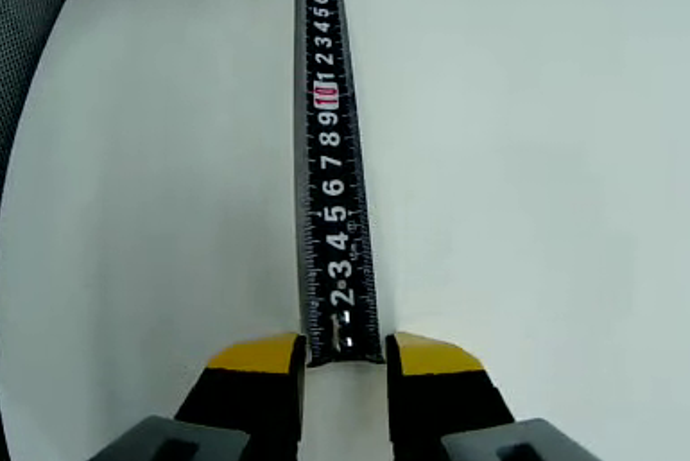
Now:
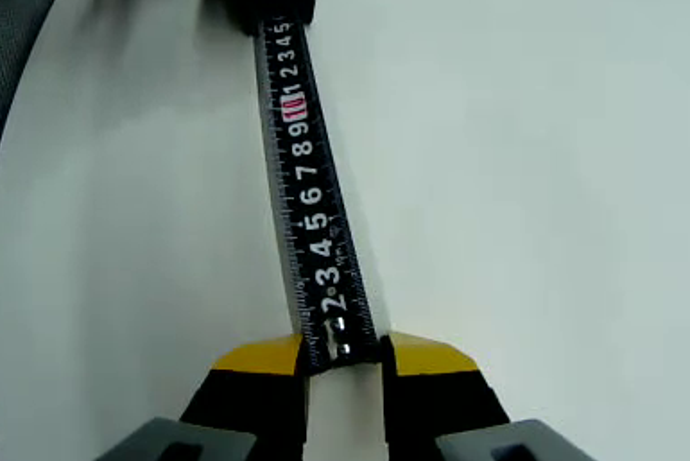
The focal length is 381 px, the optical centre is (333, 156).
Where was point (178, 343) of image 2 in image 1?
[208, 143]
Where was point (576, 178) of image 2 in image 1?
[556, 54]
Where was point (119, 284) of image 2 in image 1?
[163, 102]
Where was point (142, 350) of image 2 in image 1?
[174, 152]
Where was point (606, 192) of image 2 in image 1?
[585, 70]
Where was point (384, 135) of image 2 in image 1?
[396, 2]
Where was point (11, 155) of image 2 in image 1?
[72, 23]
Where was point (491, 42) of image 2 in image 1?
out of view
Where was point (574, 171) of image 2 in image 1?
[555, 49]
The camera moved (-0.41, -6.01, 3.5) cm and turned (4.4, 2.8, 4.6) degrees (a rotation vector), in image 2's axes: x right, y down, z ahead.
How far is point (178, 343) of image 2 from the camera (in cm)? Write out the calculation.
Same point in image 1: (208, 143)
Lens distortion: too large to triangulate
Depth: about 12.4 cm
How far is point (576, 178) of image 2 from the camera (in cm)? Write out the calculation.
Same point in image 1: (556, 54)
Lens distortion: too large to triangulate
Depth: about 14.8 cm
